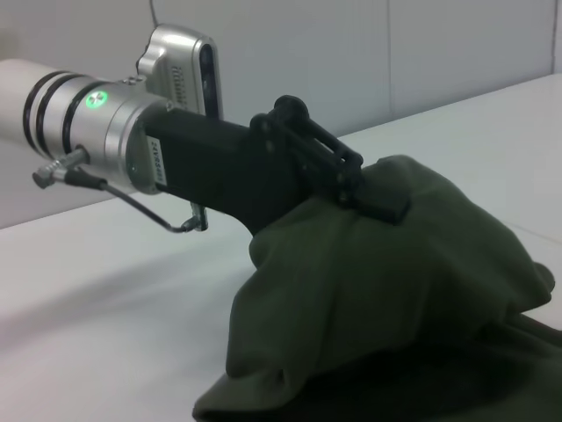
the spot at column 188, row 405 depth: 34.9 centimeters.
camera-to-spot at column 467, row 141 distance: 79.1 centimeters.
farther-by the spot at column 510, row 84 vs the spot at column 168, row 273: 53.7 centimeters.
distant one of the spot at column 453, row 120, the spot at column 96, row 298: The spot at column 453, row 120.
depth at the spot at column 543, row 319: 38.5 centimeters.
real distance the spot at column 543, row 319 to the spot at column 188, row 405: 25.6 centimeters.
